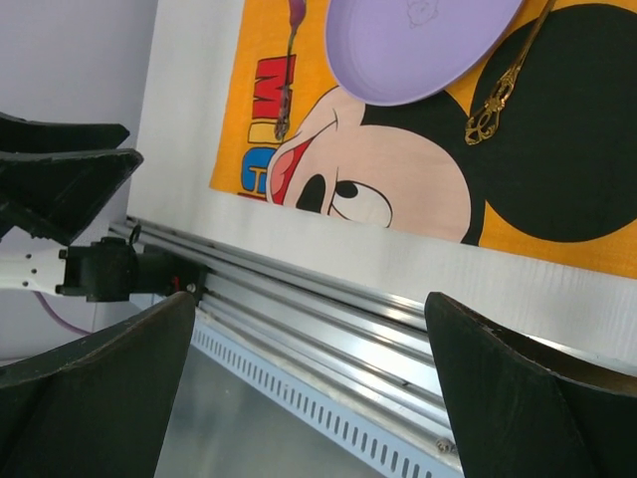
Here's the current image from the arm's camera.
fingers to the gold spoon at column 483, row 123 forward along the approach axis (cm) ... 18.8
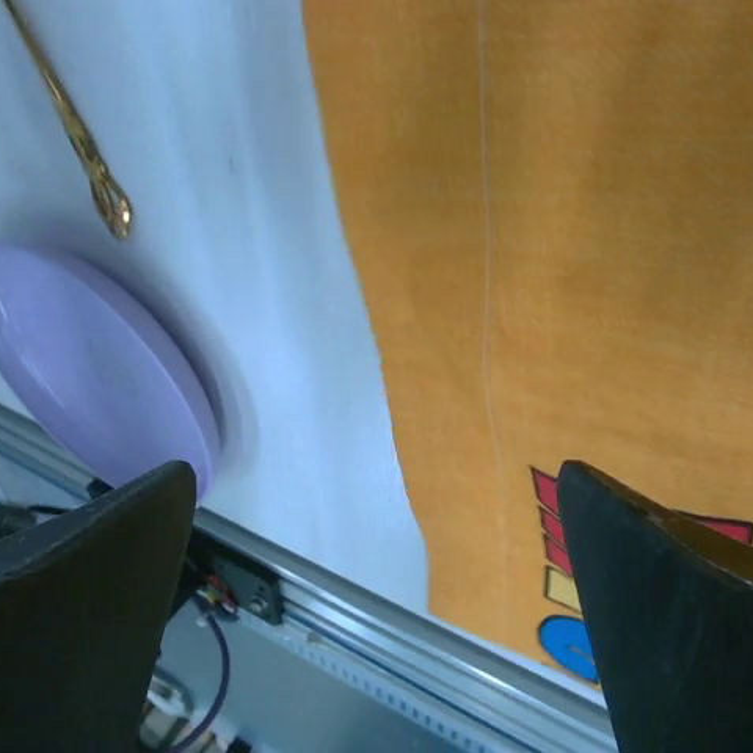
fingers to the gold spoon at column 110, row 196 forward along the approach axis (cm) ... 17.9
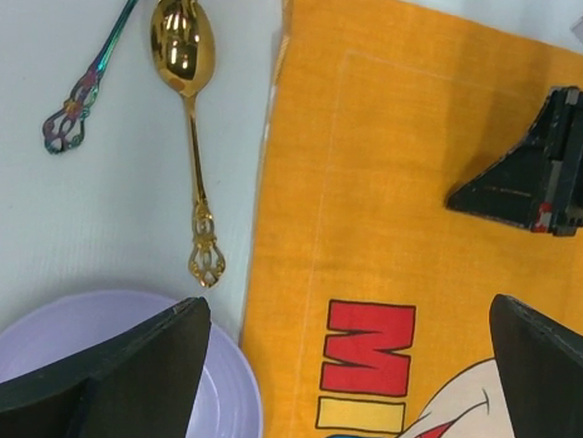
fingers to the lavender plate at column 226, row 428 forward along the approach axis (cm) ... 5.0
